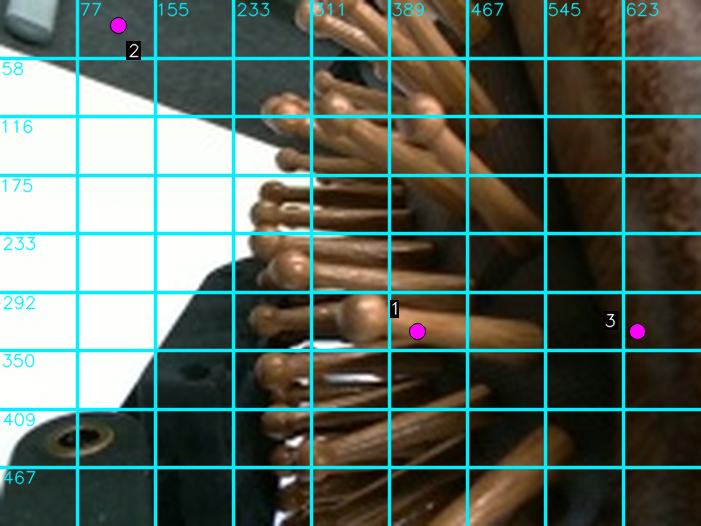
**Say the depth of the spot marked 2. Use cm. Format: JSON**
{"value_cm": 140.3}

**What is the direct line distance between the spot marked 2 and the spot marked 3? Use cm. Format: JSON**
{"value_cm": 147.8}

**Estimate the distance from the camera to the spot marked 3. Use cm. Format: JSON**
{"value_cm": 5.7}

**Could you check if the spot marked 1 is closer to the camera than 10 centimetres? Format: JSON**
{"value": true}

